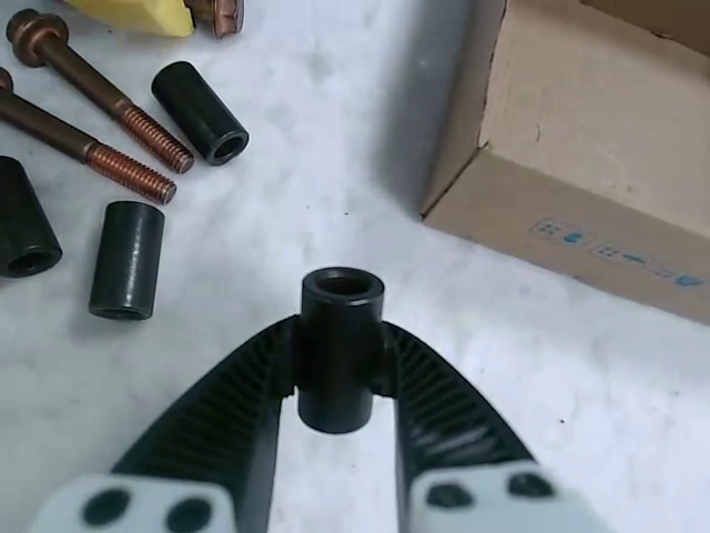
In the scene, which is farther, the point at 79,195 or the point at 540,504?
the point at 79,195

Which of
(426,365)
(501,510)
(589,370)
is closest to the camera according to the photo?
(501,510)

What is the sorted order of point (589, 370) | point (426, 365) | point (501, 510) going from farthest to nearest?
point (589, 370)
point (426, 365)
point (501, 510)

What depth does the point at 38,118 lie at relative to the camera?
0.513 feet

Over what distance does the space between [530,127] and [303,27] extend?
0.097m

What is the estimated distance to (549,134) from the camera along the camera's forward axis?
0.619 ft

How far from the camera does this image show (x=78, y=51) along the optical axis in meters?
0.180

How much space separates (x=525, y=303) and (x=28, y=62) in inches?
7.16

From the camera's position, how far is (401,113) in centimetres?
18.9

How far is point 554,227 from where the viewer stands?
146 mm

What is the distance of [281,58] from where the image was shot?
0.193 metres

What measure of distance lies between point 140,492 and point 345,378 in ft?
0.172

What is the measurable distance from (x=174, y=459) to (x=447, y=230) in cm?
11.0

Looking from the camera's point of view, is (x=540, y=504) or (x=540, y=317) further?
(x=540, y=317)

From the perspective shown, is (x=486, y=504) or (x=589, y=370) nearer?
(x=486, y=504)

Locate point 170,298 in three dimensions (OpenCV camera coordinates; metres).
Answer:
(-0.055, 0.011, 0.155)

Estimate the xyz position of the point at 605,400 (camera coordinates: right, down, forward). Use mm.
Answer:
(79, 43, 156)

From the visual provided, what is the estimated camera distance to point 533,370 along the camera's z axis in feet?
0.513

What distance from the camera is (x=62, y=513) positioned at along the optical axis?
0.071 meters

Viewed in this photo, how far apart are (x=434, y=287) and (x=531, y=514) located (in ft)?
0.309

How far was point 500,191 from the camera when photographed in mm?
139

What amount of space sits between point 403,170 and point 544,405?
8.9cm

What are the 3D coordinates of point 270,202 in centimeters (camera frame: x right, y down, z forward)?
(-2.7, -2.0, 17.0)
